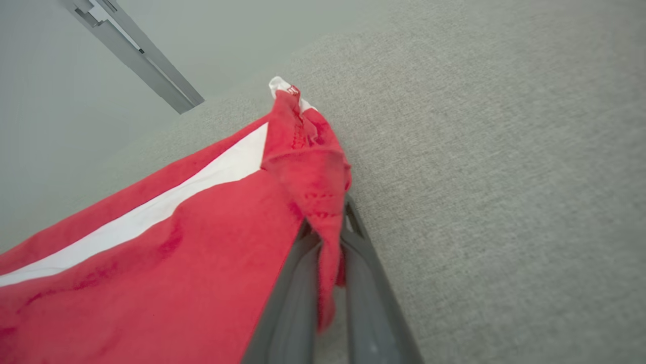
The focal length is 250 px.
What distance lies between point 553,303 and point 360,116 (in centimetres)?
14.0

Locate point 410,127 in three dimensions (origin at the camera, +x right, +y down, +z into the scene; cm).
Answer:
(5.5, -3.3, 15.6)

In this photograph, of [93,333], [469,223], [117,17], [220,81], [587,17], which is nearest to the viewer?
[469,223]

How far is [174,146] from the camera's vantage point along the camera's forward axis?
25.7cm

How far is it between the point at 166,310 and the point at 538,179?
196mm

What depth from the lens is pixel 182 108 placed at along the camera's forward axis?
607mm

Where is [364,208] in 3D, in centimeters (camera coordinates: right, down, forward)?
(2.3, 1.5, 13.6)

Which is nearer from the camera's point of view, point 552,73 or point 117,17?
point 552,73

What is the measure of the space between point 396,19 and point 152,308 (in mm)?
302

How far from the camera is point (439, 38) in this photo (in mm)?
200

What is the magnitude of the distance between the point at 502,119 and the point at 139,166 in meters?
0.319

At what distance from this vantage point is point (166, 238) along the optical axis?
0.153m

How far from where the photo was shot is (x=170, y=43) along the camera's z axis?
1.648 feet

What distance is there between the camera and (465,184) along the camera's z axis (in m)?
0.124

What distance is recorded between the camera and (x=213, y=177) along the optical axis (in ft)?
0.562

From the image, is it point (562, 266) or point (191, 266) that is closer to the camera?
point (562, 266)

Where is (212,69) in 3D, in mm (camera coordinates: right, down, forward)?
(-247, -249, 558)

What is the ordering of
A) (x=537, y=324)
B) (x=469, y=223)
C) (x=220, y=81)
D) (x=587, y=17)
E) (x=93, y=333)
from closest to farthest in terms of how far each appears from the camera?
1. (x=537, y=324)
2. (x=469, y=223)
3. (x=93, y=333)
4. (x=587, y=17)
5. (x=220, y=81)

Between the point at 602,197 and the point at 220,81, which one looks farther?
the point at 220,81

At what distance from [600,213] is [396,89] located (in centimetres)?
13.0

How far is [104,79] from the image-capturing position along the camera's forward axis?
521mm

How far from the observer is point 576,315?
0.084 meters

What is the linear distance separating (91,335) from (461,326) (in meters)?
0.195
